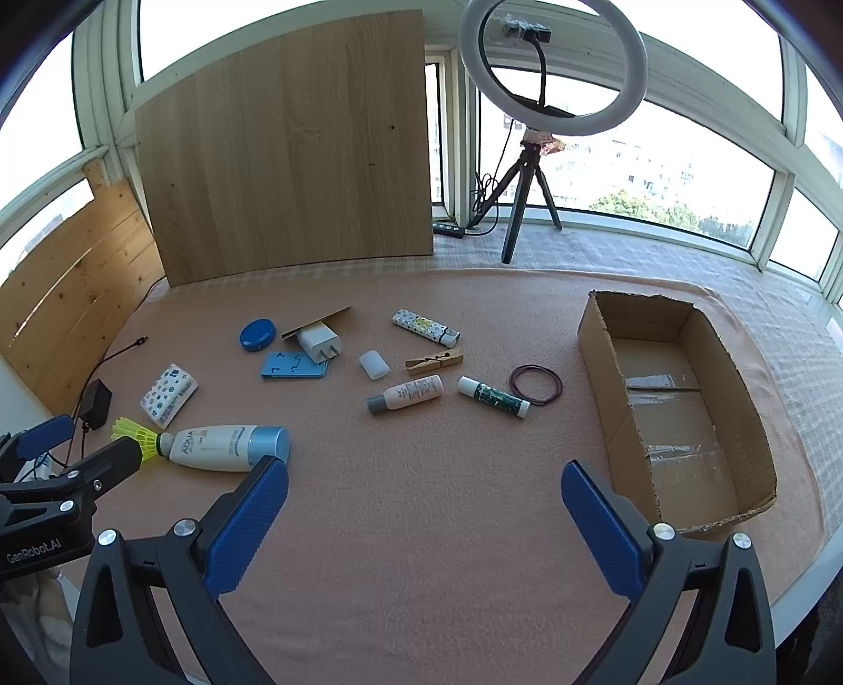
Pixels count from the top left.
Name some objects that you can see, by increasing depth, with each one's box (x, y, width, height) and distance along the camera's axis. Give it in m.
- white lotion bottle: [158, 425, 131, 47]; 0.247 m
- white lotion bottle: [367, 375, 76, 39]; 0.293 m
- green glue stick: [458, 376, 72, 42]; 0.294 m
- white patterned tissue pack: [140, 364, 58, 65]; 0.297 m
- white power adapter: [296, 321, 46, 43]; 0.328 m
- wooden clothespin: [405, 347, 59, 28]; 0.329 m
- blue card: [261, 351, 67, 27]; 0.339 m
- blue round lid: [240, 319, 36, 33]; 0.368 m

